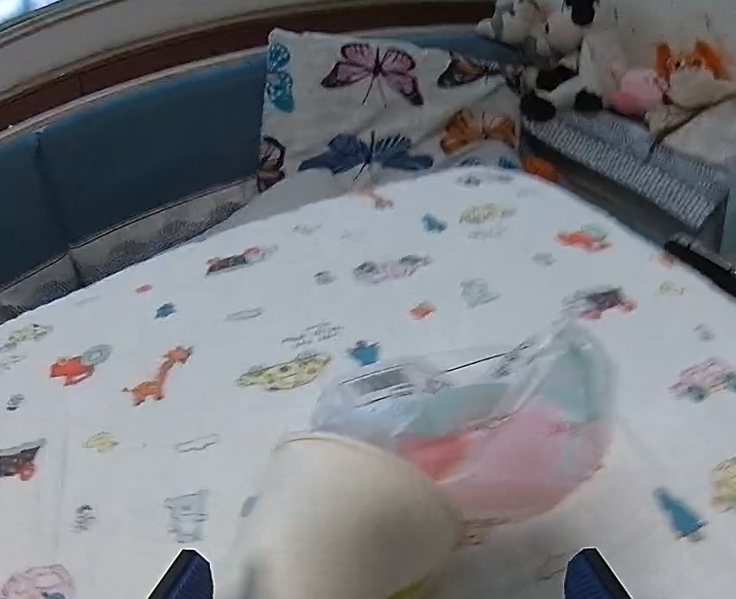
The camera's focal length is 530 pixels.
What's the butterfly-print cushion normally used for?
It's for leaning or resting on comfortably.
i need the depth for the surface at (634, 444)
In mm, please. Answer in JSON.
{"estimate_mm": 226}
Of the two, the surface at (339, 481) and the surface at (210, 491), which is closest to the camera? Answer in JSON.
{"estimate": "surface at (339, 481)"}
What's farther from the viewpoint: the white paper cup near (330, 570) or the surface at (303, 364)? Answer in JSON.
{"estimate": "surface at (303, 364)"}
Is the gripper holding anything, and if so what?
Can't tell for sure; a pale cup is between the fingertips
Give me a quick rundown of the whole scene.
A table or similar flat surface with a white cloth printed with animals and vehicles fills most of the view, with a pale cup and a clear plastic bag of pink and green contents near the front. Behind it are a blue padded backrest and a butterfly-print cushion. Stuffed toys are piled in the top right corner.
